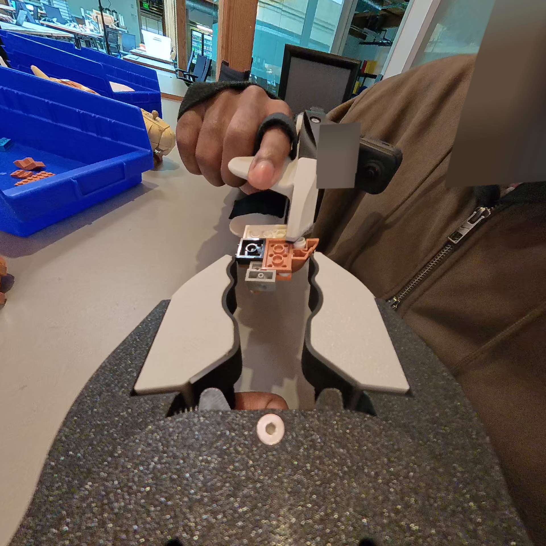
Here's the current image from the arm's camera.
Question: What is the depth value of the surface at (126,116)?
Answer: 0.322 m

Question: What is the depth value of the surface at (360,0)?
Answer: 4.015 m

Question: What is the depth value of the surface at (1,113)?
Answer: 0.348 m

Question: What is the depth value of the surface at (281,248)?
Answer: 0.133 m

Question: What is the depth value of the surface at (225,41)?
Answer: 1.286 m

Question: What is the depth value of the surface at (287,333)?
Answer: 0.215 m

